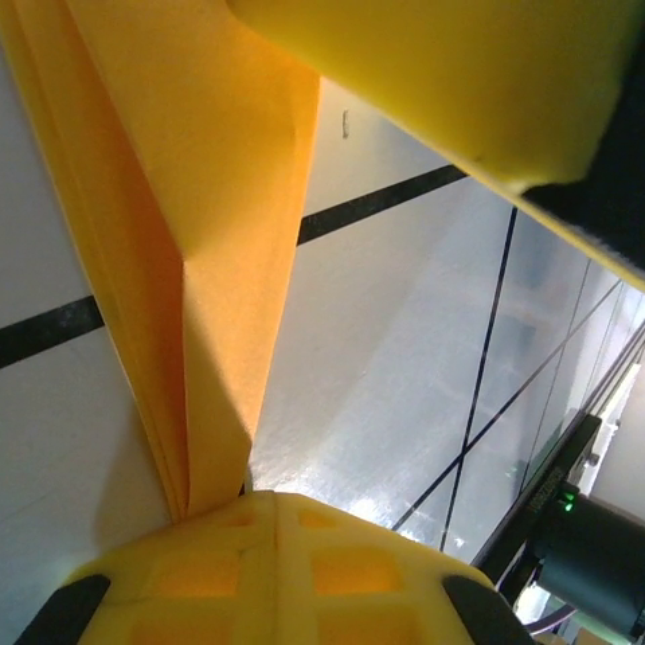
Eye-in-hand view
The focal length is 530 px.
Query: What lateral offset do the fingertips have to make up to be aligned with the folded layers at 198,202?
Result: 0.8 cm left
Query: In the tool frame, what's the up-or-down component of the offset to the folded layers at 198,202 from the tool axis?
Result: 5.8 cm up
